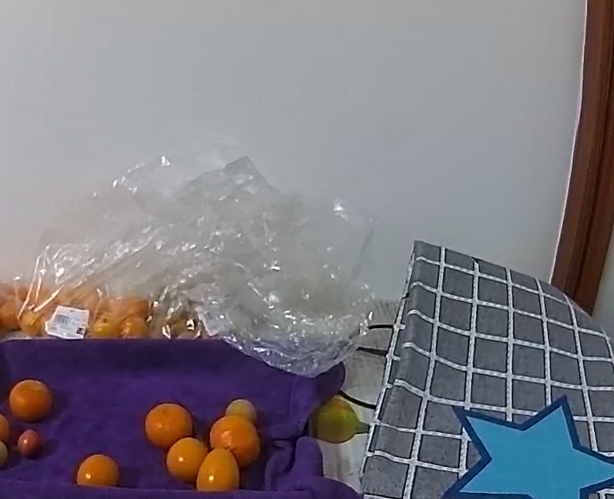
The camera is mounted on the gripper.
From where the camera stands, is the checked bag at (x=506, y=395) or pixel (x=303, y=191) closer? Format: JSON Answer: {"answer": "checked bag at (x=506, y=395)"}
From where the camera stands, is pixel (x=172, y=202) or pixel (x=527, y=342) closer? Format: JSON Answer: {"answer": "pixel (x=527, y=342)"}
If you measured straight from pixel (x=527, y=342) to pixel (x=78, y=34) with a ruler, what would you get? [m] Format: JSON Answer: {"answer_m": 0.617}
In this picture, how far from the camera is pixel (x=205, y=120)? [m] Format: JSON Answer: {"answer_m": 0.630}
